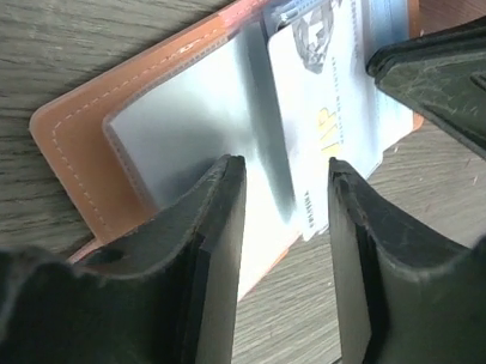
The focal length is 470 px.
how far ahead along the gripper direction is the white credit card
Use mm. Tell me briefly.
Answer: 35 mm from the fingertips.
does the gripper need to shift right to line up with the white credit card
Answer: Yep
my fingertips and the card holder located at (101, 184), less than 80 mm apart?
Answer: Yep
